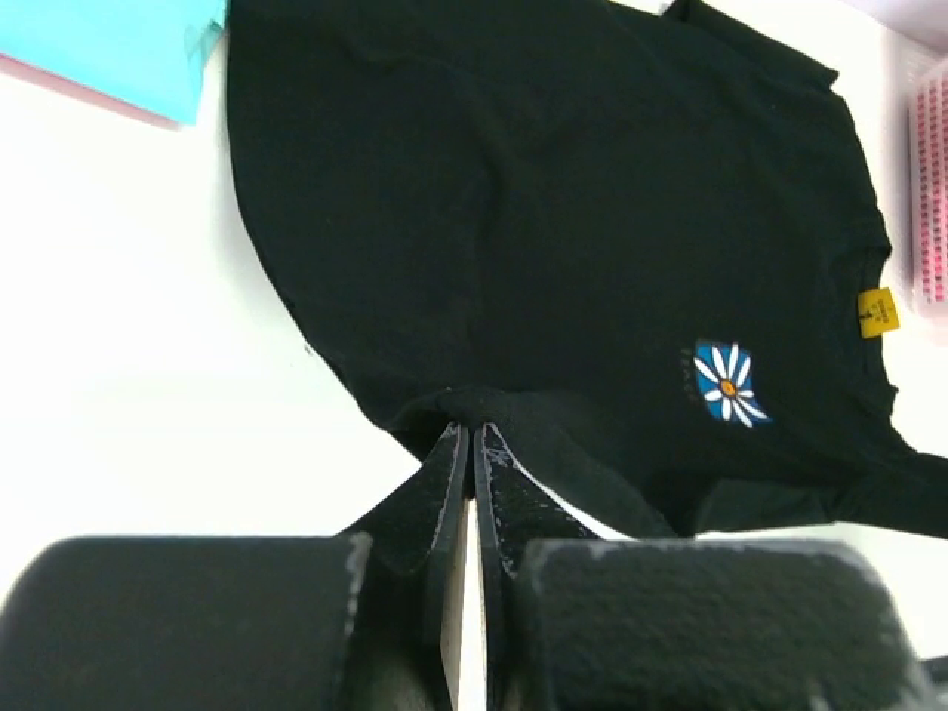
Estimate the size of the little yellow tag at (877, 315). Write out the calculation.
Actual size ≈ 4.5 cm
Opposite edges: (871, 290), (882, 333)
Size in the image = √((882 - 871)² + (333 - 290)²) = 44 px
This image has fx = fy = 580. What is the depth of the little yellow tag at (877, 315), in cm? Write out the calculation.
Distance = focal length × actual size / size in the image = 580 × 4.5 / 44 = 59.3 cm
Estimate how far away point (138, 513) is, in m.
0.321
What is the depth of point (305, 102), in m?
0.362
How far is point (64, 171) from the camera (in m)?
0.316
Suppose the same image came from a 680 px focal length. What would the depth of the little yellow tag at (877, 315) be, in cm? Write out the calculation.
Distance = focal length × actual size / size in the image = 680 × 4.5 / 44 = 69.5 cm
